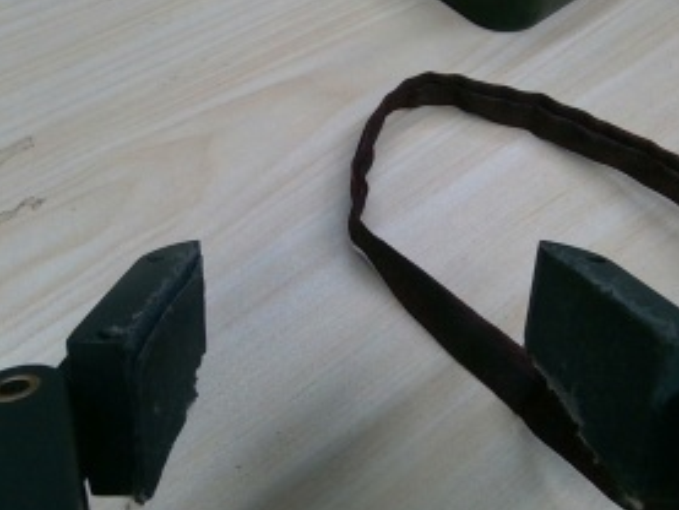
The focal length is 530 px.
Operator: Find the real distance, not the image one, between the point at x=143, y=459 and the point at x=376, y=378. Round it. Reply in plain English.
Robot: The point at x=143, y=459 and the point at x=376, y=378 are 8 cm apart.
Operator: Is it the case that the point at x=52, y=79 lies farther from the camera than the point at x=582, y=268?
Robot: Yes.
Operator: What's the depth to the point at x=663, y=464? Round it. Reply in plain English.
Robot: The point at x=663, y=464 lies at roughly 7 cm from the camera.
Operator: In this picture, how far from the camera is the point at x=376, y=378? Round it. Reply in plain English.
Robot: From the lens, the point at x=376, y=378 is about 14 cm away.
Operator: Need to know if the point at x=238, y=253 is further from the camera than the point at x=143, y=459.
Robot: Yes.
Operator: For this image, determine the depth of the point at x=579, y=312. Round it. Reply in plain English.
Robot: The z-distance from the camera to the point at x=579, y=312 is 9 cm.
